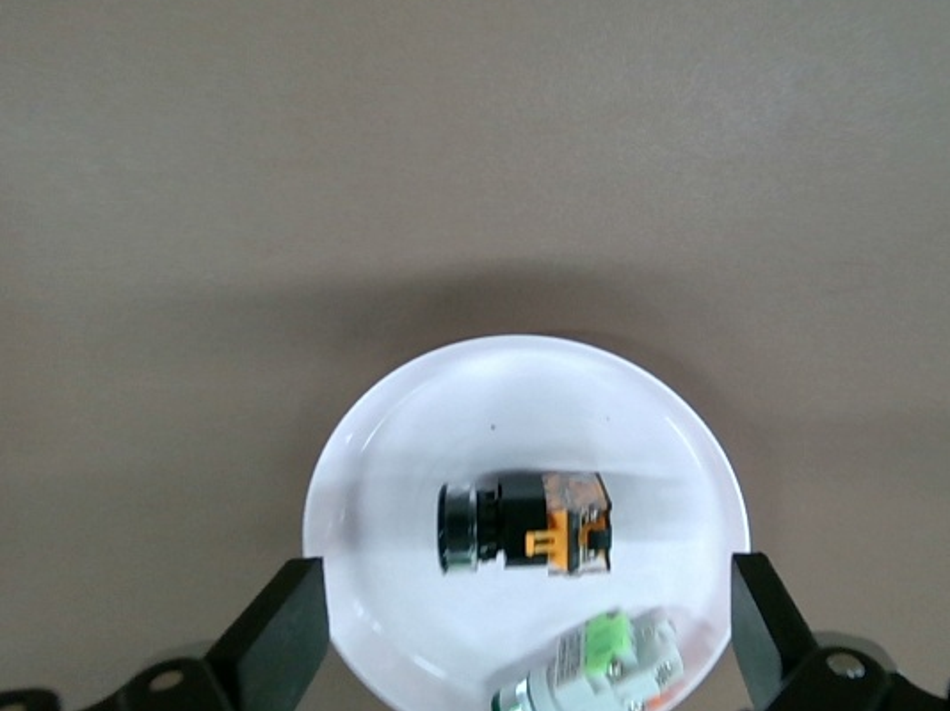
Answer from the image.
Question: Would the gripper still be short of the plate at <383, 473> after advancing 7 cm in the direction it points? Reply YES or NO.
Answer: YES

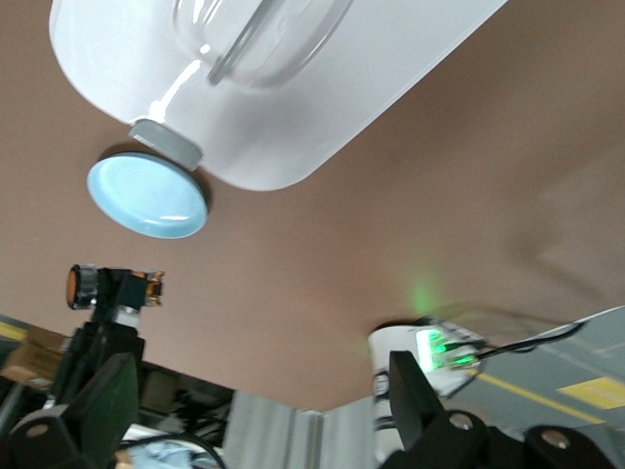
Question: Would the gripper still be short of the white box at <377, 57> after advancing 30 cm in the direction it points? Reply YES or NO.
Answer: NO

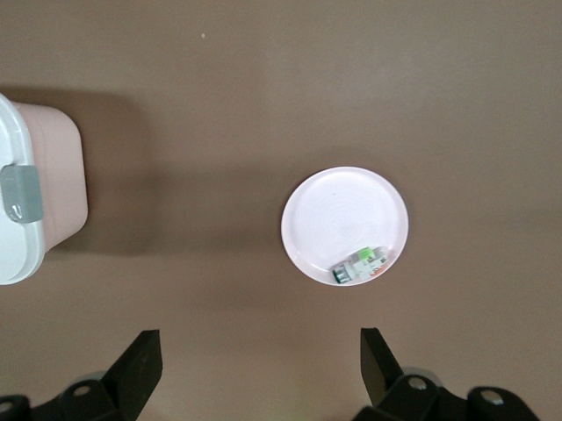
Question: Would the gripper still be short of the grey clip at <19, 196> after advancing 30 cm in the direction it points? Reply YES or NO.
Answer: NO

